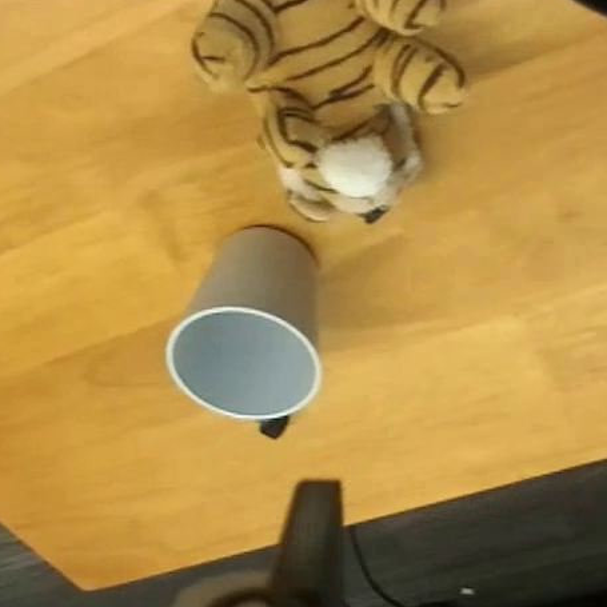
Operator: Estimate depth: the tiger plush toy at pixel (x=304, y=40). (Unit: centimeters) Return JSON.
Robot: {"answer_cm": 40.0}
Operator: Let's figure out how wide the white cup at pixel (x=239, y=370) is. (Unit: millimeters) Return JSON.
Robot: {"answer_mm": 72}
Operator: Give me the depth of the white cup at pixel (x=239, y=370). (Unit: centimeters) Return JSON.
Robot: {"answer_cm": 53.4}
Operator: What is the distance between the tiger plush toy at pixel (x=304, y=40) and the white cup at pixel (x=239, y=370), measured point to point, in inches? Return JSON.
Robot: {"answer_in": 7.6}
